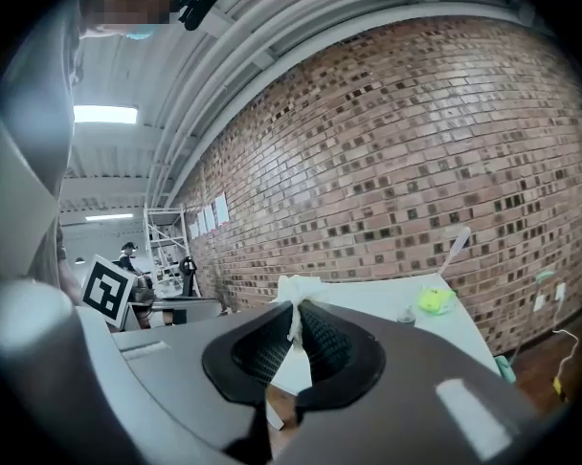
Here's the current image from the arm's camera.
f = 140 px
What's the camera's distance to the small white tissue at (298, 289)? Give it in cm. No need to be exact. Spell it out. -> Eleven centimetres.
Who's farther from the camera here, pixel (273, 308) or pixel (271, 255)? -> Pixel (271, 255).
Depth to pixel (195, 216), please. Give it in cm. No need to be exact. Spell it out. -> One hundred eighty-one centimetres.
Straight-line distance, the small white tissue at (298, 289) to pixel (273, 308)? Give it in cm. No need to be exact. Spell it out. -> Three centimetres.
What's the distance to pixel (302, 258) from the camera position? Give it in cm. No need to be exact. Spell it out. -> Eighty-nine centimetres.
Which is nearer in depth, pixel (220, 251) or pixel (248, 205)? -> Pixel (248, 205).
